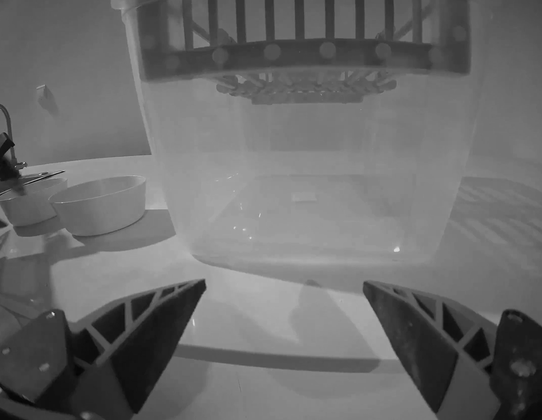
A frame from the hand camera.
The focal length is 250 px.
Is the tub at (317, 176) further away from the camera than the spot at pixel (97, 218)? no
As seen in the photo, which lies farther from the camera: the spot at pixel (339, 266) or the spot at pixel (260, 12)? the spot at pixel (339, 266)
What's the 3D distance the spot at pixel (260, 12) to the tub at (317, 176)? 10.8 cm
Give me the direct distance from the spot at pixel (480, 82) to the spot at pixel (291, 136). 12.9 cm
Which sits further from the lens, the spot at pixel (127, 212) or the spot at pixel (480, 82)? the spot at pixel (127, 212)
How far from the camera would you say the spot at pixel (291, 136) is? 16.2 cm
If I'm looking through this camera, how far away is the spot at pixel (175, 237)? 26.0 cm
